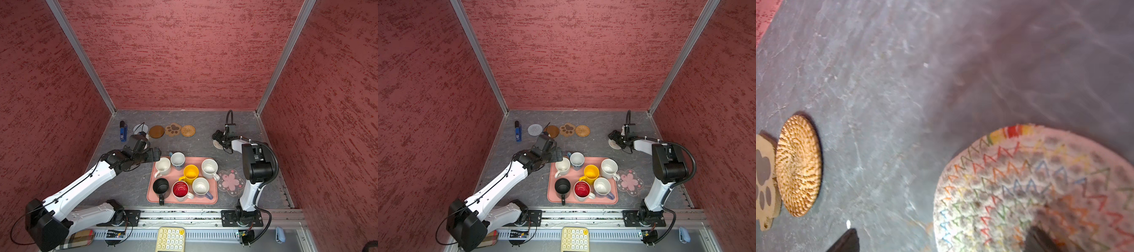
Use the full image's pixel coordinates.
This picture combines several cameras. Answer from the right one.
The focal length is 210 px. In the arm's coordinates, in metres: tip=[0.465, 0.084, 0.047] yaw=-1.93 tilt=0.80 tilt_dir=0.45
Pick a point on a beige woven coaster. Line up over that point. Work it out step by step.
Beige woven coaster: pixel (1062, 200)
Spot straight below the gripper: (964, 222)
Offset right in the picture: about 0.047 m
Offset up in the picture: about 0.019 m
Picture right, in the arm's axes = (cos(yaw), sin(yaw)) = (cos(-1.93), sin(-1.93)) = (-0.352, -0.936)
Picture up, in the arm's axes = (-sin(yaw), cos(yaw)) = (0.936, -0.352)
Move = offset right * picture right + offset up * picture up = 0.047 * (-0.352, -0.936) + 0.019 * (0.936, -0.352) = (0.001, -0.051) m
Target = tip + move = (0.465, 0.084) + (0.001, -0.051) = (0.466, 0.033) m
Length of the move = sqrt(0.001^2 + (-0.051)^2) = 0.051 m
Already lined up (within 0.02 m)? 0.051 >= 0.02, so no
